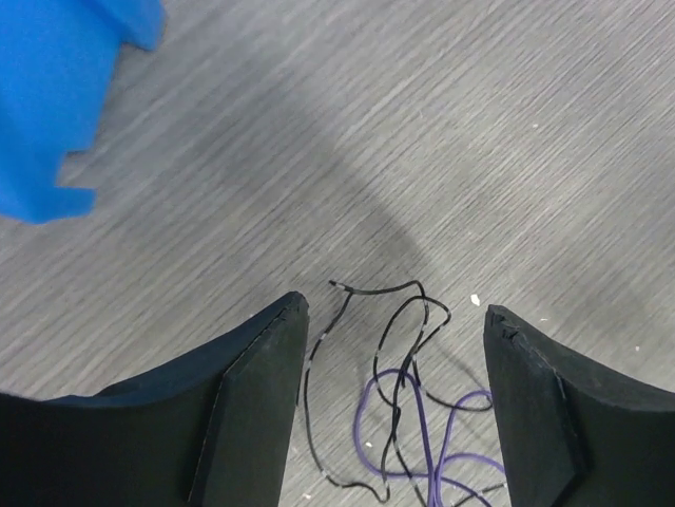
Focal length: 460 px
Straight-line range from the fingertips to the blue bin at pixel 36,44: 113 mm.
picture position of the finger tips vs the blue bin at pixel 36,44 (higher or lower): Lower.
